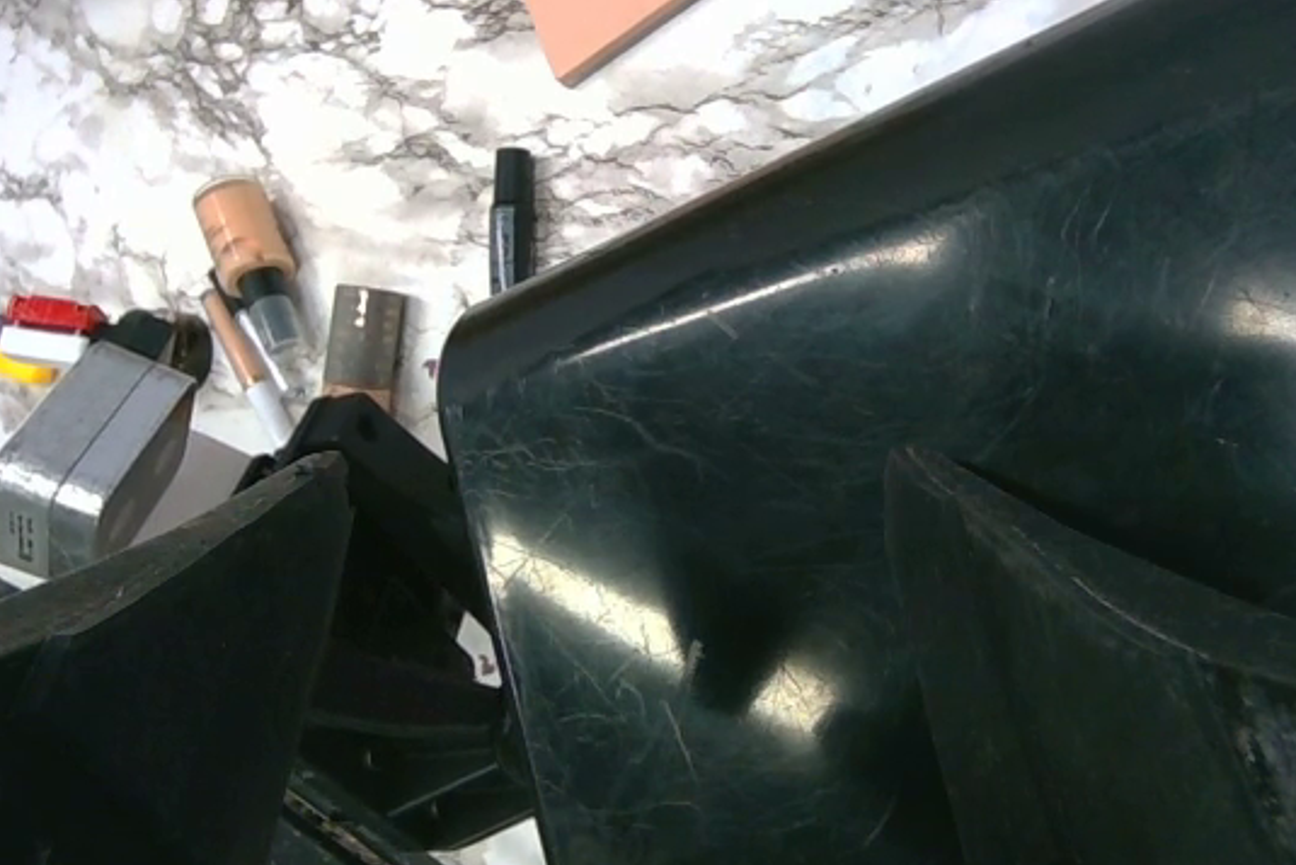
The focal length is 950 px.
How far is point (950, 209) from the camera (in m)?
0.152
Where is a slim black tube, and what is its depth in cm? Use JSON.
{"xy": [512, 212], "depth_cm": 40.6}
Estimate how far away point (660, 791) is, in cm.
17.0
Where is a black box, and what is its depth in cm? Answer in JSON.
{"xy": [967, 369], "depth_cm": 14.8}
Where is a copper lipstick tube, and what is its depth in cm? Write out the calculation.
Location: (369, 340)
Edges: (327, 342), (402, 353)
Size in the image = √((402 − 327)² + (353 − 342)²) = 76 px
Actual size ≈ 3.3 cm
Depth = focal length × actual size / size in the image = 950 × 3.3 / 76 = 41.2 cm
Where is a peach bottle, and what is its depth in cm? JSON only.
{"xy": [245, 236], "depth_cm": 46.7}
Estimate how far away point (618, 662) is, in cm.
17.5
